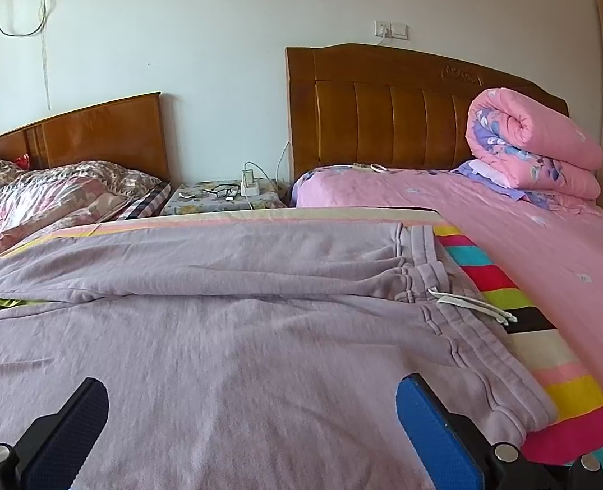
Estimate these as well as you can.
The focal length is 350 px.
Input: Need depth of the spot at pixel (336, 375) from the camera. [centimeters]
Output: Maybe 28.4cm.
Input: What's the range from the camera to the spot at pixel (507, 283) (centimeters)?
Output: I'd estimate 44.2cm.
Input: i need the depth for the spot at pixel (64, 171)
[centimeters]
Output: That's 134.4cm.
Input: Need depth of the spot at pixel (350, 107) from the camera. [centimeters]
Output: It's roughly 148.9cm from the lens.
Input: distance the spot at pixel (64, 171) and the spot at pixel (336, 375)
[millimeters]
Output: 1631mm
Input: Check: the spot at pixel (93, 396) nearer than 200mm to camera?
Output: yes
